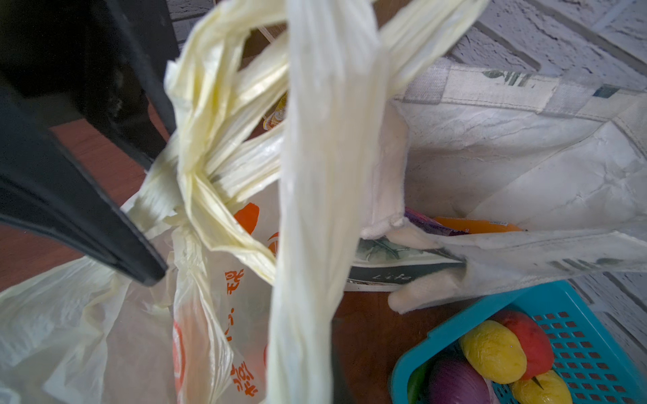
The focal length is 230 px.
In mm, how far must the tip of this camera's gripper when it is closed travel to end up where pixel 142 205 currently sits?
85

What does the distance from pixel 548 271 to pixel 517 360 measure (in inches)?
6.61

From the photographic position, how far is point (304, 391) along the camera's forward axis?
6.1 centimetres

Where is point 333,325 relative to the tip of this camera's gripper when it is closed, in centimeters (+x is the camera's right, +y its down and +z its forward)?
(3.2, 11.3, 21.4)

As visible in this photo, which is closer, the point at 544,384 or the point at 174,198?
the point at 174,198

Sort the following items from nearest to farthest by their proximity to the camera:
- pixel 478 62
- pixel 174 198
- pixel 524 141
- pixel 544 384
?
1. pixel 174 198
2. pixel 524 141
3. pixel 544 384
4. pixel 478 62

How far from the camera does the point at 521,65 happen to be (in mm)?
322

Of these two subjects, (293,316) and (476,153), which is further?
(476,153)

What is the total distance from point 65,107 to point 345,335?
334mm

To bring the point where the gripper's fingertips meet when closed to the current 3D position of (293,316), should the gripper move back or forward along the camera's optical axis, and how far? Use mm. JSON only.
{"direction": "back", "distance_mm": 22}

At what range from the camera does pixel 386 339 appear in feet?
1.022

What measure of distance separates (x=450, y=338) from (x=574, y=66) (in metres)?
0.348

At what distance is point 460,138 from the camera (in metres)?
0.236

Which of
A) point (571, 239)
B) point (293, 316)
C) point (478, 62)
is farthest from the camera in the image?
point (478, 62)

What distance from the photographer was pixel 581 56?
278mm

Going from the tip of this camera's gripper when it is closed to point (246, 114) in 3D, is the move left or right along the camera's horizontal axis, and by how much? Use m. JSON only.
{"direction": "left", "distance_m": 0.020}

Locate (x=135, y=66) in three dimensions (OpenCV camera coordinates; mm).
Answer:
(-58, -41, 75)

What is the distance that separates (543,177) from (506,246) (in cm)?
21.2

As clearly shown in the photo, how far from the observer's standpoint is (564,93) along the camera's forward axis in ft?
0.701

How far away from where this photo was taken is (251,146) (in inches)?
3.11

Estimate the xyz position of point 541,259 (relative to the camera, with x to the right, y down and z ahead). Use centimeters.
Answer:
(14.9, 3.8, 14.7)

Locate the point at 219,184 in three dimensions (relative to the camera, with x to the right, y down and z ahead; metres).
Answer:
(-0.035, -0.004, 0.087)

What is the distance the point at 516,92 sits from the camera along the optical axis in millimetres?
213

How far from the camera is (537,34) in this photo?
29.8 centimetres

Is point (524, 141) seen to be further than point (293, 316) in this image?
Yes

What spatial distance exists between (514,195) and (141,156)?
430 millimetres
